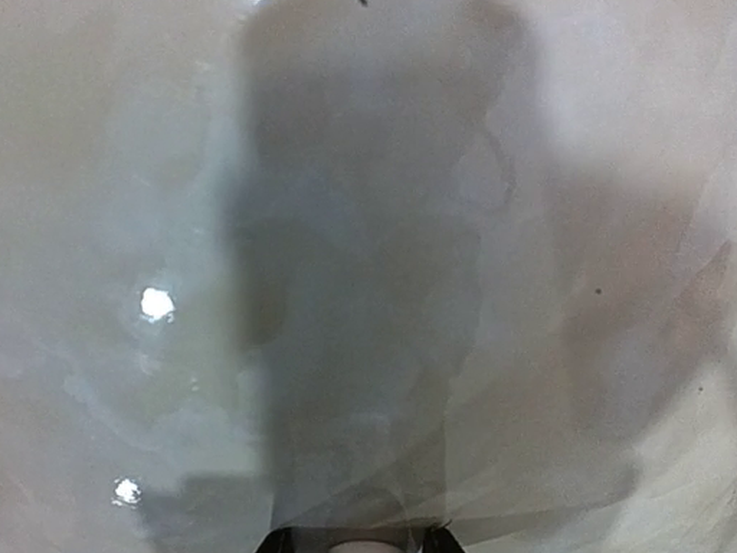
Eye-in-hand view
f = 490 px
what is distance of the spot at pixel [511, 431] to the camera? Roughly 3.2 in
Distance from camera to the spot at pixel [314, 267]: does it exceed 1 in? Yep
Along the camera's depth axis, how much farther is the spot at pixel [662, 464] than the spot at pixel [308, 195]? Roughly 1.2 in
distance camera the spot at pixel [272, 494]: Roughly 3.3 in
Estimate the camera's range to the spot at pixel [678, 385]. Roughly 3.2 in
